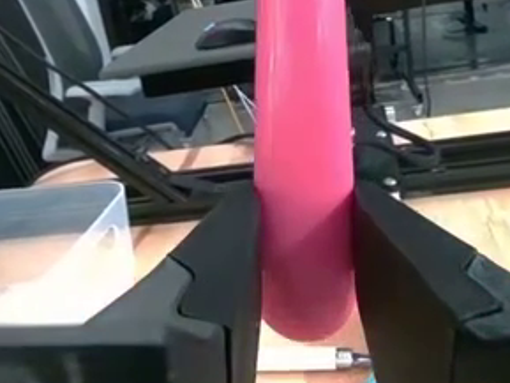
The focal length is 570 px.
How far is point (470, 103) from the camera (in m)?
2.95
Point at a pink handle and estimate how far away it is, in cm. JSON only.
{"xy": [304, 143], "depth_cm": 9.8}
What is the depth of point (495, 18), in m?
4.05
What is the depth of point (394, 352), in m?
0.08
